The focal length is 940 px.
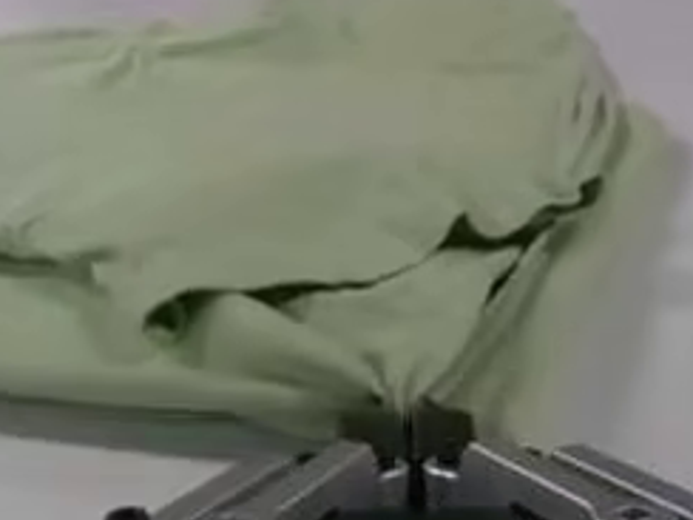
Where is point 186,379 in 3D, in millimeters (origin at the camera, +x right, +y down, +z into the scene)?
(-46, 34, 274)

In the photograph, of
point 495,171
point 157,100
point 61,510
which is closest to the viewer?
point 61,510

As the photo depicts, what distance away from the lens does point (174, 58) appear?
1.740 feet

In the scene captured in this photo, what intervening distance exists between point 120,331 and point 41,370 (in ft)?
0.089

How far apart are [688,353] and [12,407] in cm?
21.0

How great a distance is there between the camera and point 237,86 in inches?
18.86

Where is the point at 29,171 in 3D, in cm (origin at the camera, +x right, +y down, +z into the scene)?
(-14.1, -3.9, 42.2)

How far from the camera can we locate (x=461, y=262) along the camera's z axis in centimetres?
29.9

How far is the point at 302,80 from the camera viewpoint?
0.473 metres

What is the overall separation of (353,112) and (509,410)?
0.202 m

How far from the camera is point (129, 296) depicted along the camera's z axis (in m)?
0.314

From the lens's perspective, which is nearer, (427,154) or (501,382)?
(501,382)

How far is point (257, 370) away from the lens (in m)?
0.280

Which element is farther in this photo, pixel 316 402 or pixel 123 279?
pixel 123 279

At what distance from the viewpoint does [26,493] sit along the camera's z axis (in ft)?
0.889

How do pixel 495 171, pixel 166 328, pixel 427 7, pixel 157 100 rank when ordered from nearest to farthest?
pixel 166 328 < pixel 495 171 < pixel 157 100 < pixel 427 7

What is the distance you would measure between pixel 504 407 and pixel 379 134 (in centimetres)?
17.0

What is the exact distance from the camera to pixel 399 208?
33.0 centimetres

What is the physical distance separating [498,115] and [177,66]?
0.651 feet

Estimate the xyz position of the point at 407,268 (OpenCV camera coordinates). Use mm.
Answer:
(19, 3, 298)

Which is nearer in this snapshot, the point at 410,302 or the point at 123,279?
the point at 410,302

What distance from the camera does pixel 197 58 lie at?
0.527 meters

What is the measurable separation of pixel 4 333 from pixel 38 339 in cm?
1.4
